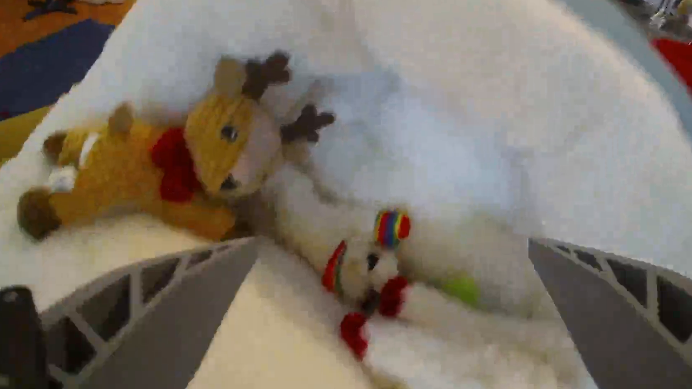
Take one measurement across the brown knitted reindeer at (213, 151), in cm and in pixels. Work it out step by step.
Physical span: about 20.6 cm
Edge pixels: (29, 234), (314, 107)
Apparent span = sqrt((314 - 29)^2 + (234 - 107)^2) = 312 px
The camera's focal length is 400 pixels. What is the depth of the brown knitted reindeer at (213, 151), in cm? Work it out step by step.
Depth = focal length * physical span / apparent span = 400 * 20.6 / 312 = 26.4 cm
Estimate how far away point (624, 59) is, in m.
0.173
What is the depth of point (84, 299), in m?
0.063
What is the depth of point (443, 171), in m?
0.341
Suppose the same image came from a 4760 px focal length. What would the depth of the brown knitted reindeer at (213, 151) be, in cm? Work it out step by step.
Depth = focal length * physical span / apparent span = 4760 * 20.6 / 312 = 314.3 cm
